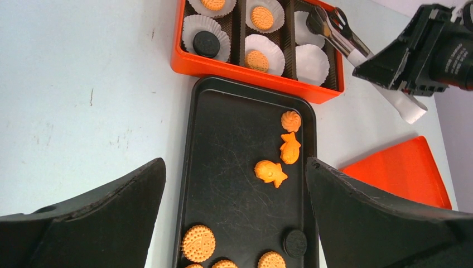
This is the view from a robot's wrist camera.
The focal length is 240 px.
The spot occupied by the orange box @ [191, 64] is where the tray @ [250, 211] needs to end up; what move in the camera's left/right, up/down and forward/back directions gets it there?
9.0 cm left, 23.0 cm up, 2.9 cm back
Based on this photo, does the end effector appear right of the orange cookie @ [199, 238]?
Yes
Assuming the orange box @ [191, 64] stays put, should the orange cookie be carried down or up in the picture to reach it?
Up
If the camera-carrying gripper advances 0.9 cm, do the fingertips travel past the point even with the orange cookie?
No
